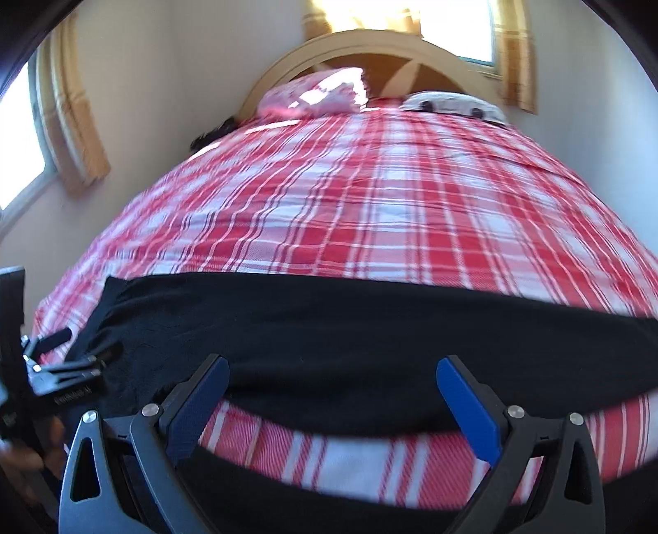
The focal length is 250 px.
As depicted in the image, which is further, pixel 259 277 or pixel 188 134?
pixel 188 134

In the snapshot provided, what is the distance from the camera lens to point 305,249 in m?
0.316

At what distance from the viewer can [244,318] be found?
0.246 m

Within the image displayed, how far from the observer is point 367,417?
0.150 meters

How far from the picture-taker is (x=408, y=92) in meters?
1.170

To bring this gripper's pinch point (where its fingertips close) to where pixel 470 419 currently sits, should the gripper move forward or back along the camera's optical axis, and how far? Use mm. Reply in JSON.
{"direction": "back", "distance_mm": 57}

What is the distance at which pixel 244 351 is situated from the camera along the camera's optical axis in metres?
0.215

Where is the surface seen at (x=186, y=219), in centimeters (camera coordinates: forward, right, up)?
(42.4, -27.9, 12.4)

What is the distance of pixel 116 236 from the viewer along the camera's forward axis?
17.97 inches

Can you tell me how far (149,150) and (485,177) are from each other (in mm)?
1889

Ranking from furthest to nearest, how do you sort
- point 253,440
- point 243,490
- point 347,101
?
point 347,101 > point 253,440 > point 243,490

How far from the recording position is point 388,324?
0.207 m

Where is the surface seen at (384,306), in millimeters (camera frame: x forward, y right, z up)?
(224, 48, -21)

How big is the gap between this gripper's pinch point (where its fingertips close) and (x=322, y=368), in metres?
0.058

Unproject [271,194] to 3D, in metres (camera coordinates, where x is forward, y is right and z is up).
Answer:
(0.425, -0.106, 0.159)

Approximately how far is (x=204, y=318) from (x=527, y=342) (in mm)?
319

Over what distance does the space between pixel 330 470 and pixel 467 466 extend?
91 millimetres

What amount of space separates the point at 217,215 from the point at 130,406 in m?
0.337

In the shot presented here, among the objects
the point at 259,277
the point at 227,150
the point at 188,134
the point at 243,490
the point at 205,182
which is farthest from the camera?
the point at 188,134

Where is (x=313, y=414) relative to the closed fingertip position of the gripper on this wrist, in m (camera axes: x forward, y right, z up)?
(0.033, -0.013, -0.056)

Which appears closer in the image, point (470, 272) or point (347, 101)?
point (470, 272)

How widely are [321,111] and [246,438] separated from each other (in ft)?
3.948

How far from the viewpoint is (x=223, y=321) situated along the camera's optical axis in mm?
248

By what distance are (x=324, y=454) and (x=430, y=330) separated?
0.413ft

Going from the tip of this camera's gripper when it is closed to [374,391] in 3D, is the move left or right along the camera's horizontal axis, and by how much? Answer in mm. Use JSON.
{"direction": "right", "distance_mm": 29}

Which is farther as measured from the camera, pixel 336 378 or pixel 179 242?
pixel 179 242

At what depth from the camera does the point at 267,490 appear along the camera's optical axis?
4.86 inches
